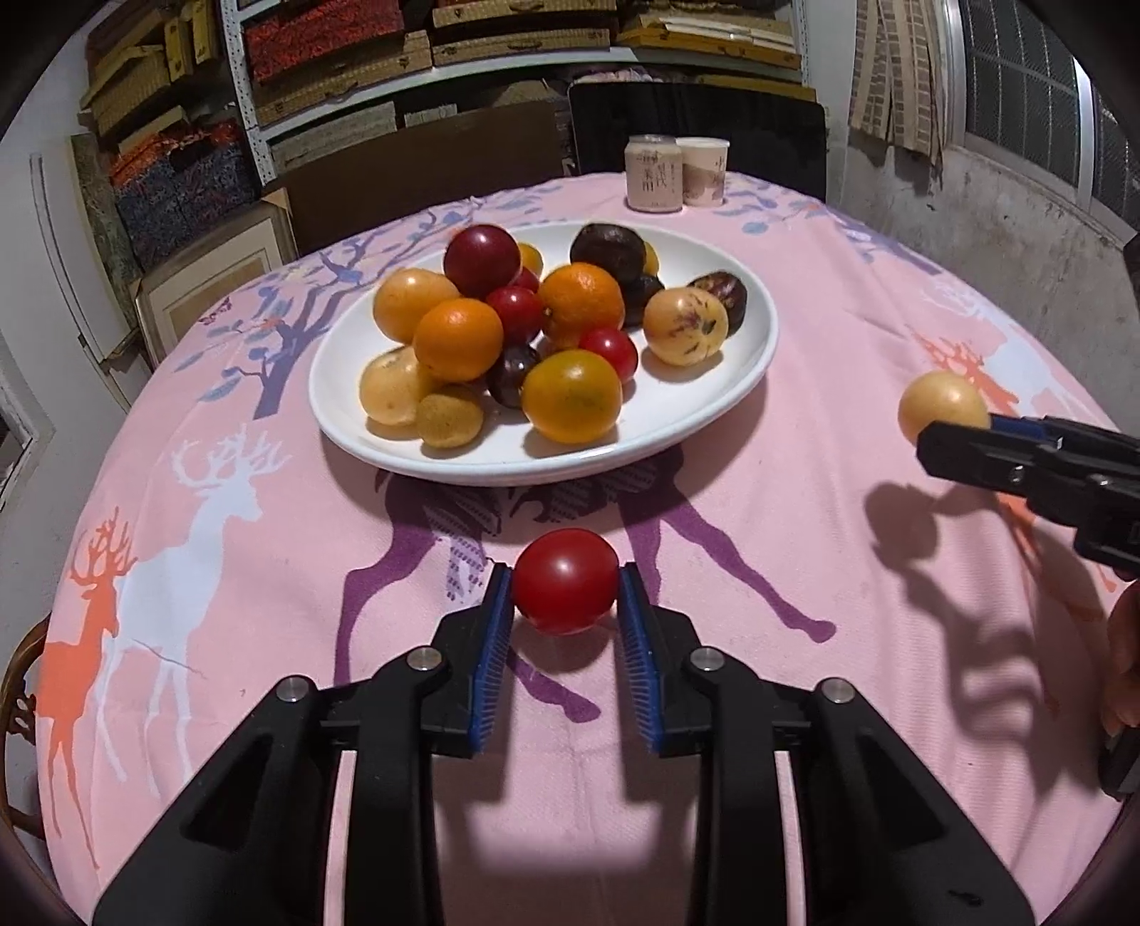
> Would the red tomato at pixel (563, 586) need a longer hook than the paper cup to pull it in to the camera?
no
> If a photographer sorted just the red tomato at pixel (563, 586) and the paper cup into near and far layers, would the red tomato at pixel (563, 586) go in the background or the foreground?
the foreground
